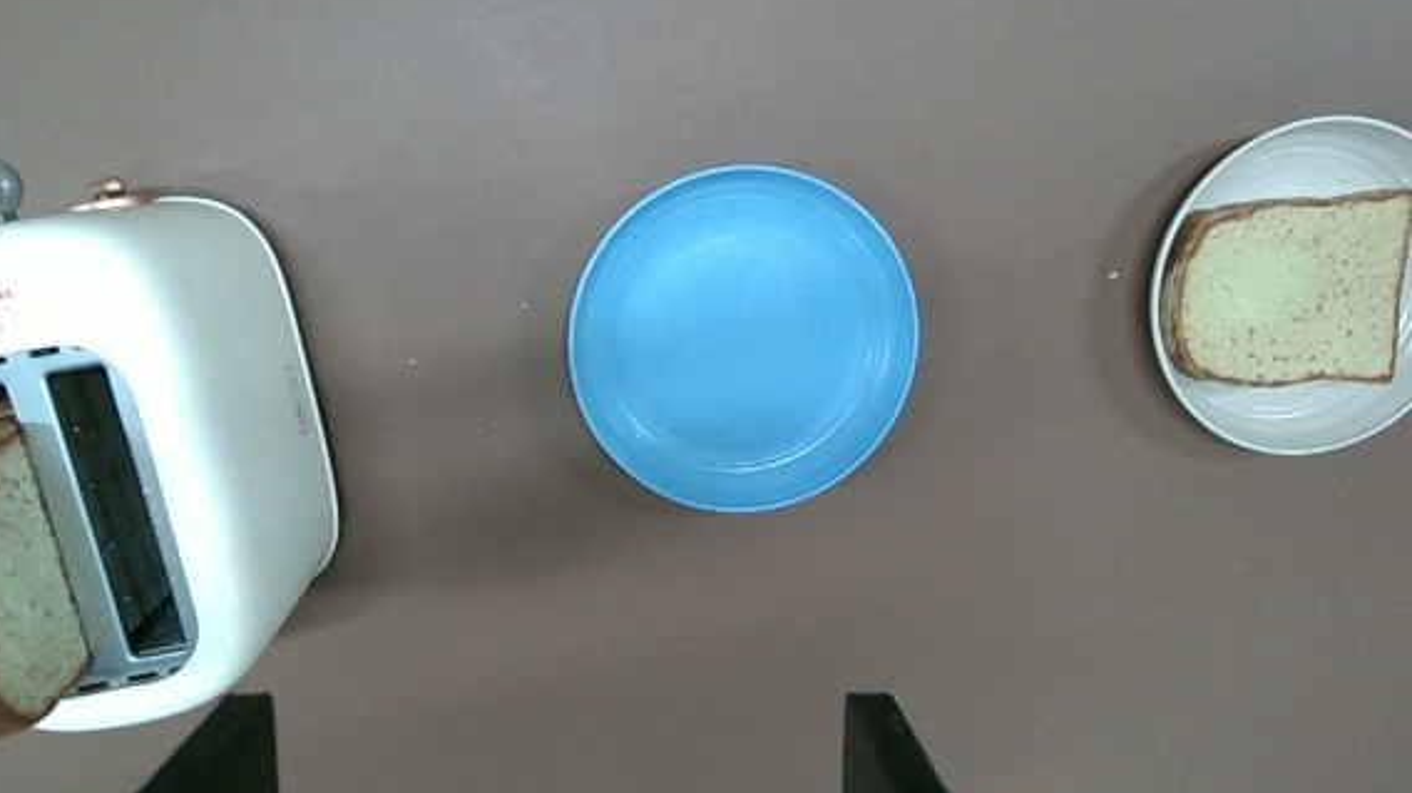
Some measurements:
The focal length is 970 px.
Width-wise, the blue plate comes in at 0.198 meters.
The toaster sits 0.387 meters from the camera.
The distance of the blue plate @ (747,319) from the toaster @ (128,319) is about 0.320 meters.
